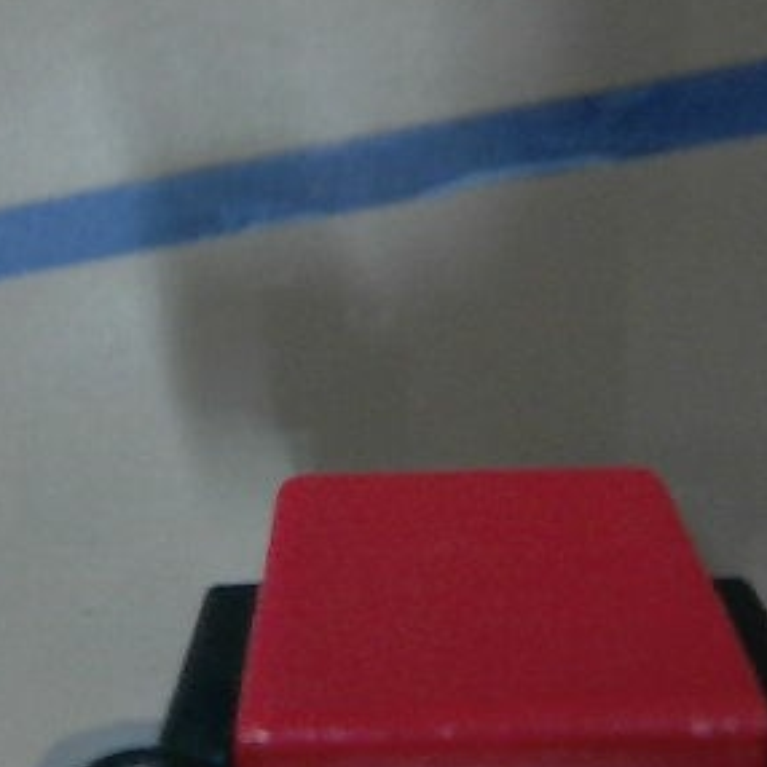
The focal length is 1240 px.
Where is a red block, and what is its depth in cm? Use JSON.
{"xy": [497, 655], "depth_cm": 11.8}
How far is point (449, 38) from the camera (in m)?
0.168
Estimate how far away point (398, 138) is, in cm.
17.2
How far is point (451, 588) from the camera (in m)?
0.128
